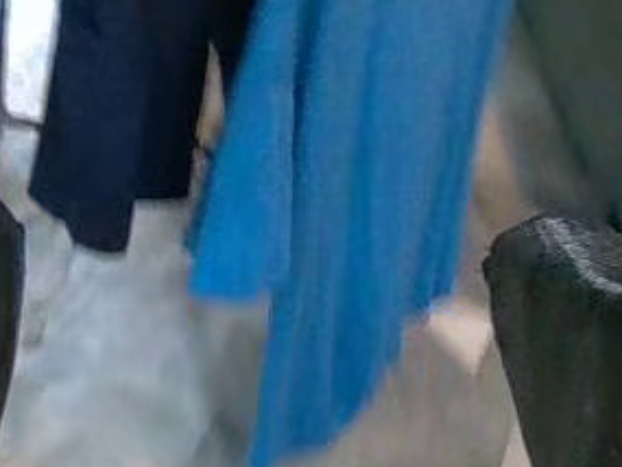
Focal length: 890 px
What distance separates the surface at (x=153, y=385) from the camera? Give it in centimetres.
Around 99.8 cm
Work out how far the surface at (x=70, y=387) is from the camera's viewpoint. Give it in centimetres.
Around 97.4 cm
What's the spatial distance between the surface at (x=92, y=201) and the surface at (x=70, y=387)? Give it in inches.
Around 16.3 in
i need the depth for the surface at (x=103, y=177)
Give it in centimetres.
Around 61.8 cm
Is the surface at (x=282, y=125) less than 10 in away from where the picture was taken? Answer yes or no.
No
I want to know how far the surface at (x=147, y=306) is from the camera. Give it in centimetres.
Around 108.0 cm
